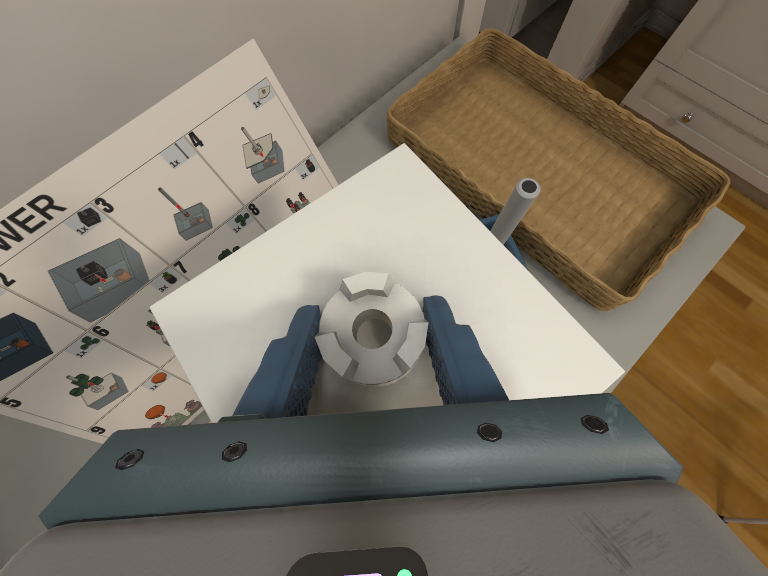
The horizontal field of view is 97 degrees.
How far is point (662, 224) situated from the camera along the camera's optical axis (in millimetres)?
529

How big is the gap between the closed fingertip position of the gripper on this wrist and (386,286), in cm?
2.2

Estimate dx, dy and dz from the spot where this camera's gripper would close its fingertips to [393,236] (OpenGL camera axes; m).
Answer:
(0.011, 0.043, -0.025)

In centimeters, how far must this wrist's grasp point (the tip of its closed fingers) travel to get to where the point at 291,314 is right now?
4.5

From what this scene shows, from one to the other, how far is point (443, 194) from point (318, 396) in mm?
129

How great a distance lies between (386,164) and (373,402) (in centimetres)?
13.5

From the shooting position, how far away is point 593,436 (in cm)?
6.4

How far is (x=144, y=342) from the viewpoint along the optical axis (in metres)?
0.384

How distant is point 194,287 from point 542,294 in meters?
0.184

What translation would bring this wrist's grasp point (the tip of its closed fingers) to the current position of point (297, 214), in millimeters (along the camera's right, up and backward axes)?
(-44, 57, -32)

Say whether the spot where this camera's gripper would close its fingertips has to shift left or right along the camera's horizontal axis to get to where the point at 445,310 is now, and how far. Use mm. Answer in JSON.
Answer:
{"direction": "right", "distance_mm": 31}

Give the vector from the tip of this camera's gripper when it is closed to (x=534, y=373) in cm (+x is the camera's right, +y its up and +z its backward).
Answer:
(7.8, -2.6, 0.0)

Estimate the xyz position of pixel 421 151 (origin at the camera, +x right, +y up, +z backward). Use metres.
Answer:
(0.060, 0.217, -0.541)

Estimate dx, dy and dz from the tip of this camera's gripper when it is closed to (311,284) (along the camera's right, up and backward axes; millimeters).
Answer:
(-33, 17, -18)

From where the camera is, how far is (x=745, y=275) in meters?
1.302

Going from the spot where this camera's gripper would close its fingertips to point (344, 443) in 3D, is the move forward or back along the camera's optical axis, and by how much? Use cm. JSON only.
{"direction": "back", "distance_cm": 9.6}

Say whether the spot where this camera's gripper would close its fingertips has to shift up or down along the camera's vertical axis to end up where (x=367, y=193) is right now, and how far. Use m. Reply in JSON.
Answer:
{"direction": "up", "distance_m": 0.070}

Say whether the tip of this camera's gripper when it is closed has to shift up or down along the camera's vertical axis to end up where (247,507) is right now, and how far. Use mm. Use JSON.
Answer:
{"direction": "down", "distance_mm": 23}

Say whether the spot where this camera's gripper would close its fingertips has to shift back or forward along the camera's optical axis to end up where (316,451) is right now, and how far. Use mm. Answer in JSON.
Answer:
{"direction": "back", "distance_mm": 97}

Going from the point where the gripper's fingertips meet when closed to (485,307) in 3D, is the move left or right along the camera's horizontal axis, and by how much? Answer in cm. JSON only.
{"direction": "right", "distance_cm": 5.7}
